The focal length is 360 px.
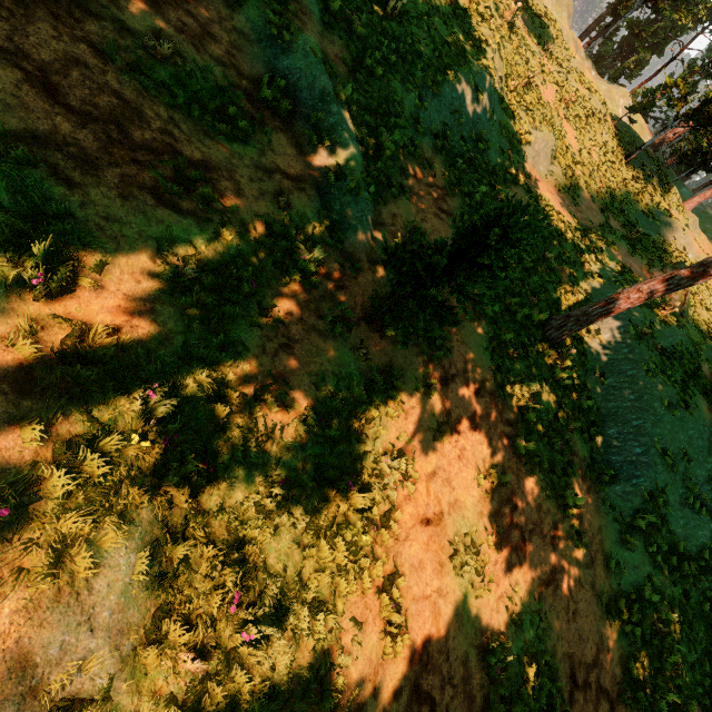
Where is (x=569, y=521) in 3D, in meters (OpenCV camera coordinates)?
(5.83, 4.52, 9.73)

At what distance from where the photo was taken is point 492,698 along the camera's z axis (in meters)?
6.24

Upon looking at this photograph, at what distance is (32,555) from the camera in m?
3.02

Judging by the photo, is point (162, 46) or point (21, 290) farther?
point (162, 46)

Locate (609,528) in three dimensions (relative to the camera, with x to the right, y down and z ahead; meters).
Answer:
(7.54, 5.16, 10.61)

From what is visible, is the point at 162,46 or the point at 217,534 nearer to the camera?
the point at 217,534

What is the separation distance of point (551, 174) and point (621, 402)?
37.4 ft

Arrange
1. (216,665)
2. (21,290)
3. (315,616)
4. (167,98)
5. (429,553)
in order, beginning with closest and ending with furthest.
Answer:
(21,290) → (216,665) → (315,616) → (167,98) → (429,553)

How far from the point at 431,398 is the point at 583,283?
11.3 metres

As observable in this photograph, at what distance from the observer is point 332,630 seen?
4.78 m

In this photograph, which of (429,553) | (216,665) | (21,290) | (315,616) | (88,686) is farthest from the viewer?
(429,553)

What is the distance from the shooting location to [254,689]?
4.05m

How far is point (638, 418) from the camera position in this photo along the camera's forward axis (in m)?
12.0

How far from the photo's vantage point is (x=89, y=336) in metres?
3.91

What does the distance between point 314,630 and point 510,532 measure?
18.0ft

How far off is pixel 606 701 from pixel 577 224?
1720 centimetres

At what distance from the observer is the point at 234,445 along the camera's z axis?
192 inches

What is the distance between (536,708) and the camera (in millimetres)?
6832

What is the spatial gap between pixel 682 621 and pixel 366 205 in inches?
563

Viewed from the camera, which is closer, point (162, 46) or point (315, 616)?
point (315, 616)

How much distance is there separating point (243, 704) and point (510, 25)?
79.4 ft

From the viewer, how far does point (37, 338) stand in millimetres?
3586

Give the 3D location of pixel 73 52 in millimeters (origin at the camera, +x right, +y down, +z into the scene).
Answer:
(-3763, -4045, 4750)
